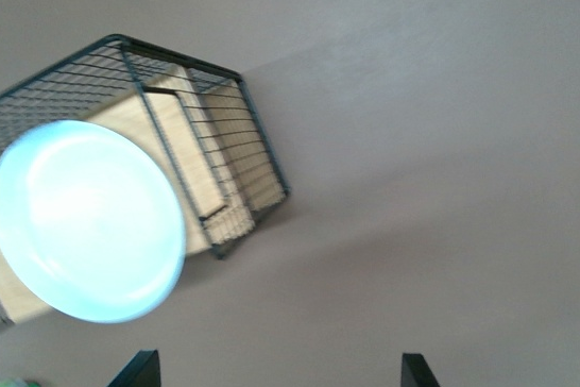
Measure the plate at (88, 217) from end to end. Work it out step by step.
Actual span ~ 17.9 cm
Opposite edges: (11, 145), (164, 298)
Span in the image = sqrt((164 - 11)**2 + (298 - 145)**2) = 216 px
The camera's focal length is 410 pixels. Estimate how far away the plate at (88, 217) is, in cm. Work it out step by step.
Distance from the camera = focal length * actual span / span in the image = 410 * 17.9 / 216 = 34.0 cm
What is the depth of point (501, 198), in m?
0.48
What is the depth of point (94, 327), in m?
0.60
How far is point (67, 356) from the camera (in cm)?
62.1
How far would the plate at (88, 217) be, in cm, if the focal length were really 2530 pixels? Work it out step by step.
Distance from the camera = focal length * actual span / span in the image = 2530 * 17.9 / 216 = 209.7 cm
